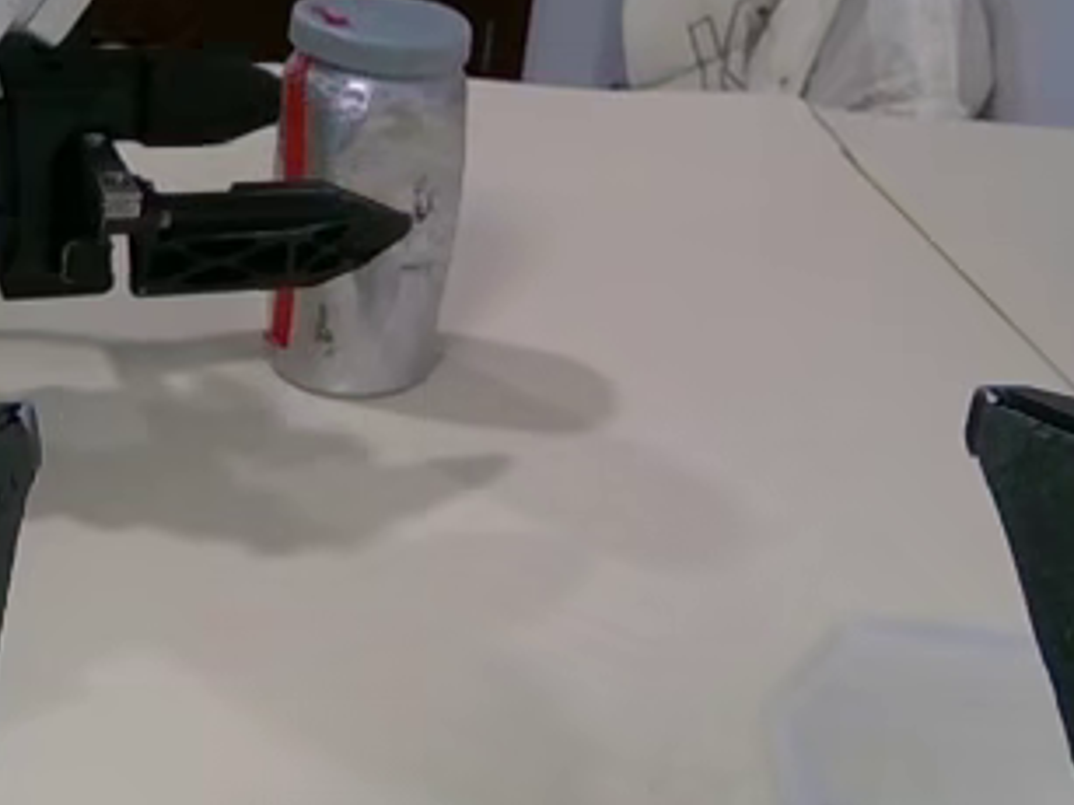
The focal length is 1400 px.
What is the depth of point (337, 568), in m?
0.35
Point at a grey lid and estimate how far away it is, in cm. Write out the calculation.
Pixel: (369, 33)
Opposite edges: (291, 24), (472, 46)
Span in the image = √((472 − 291)² + (46 − 24)²) = 182 px
Real span ≈ 4.9 cm
Distance from the camera = focal length × real span / span in the image = 1400 × 4.9 / 182 = 37.7 cm
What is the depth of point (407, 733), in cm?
30.1
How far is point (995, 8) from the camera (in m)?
1.34
